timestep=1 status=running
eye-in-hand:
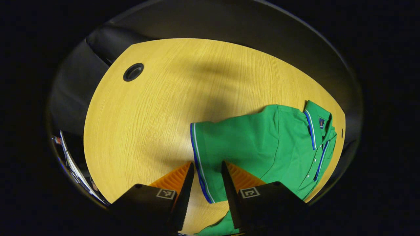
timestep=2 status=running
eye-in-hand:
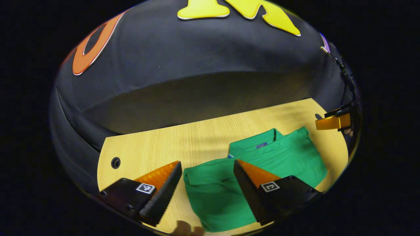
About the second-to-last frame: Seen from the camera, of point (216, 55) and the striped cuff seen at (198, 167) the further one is point (216, 55).
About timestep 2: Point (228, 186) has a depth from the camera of 196 mm.
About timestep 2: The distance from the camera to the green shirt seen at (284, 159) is 217 mm.
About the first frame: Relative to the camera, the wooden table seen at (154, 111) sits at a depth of 150 mm.
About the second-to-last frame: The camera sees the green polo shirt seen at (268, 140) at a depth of 140 mm.
